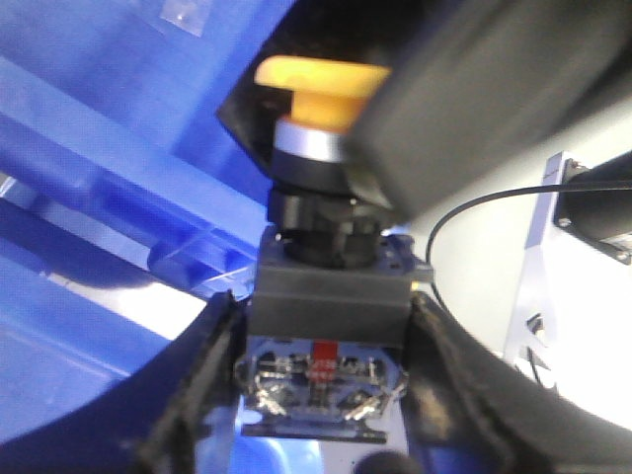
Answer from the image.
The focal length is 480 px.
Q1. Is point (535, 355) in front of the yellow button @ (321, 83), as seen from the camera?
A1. No.

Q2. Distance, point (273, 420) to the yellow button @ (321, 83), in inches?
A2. 2.8in.

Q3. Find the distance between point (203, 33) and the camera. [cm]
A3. 36.0cm.

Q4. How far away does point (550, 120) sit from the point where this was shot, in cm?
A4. 8.4cm.

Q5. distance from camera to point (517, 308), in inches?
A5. 21.1in.

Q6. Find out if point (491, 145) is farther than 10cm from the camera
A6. No.

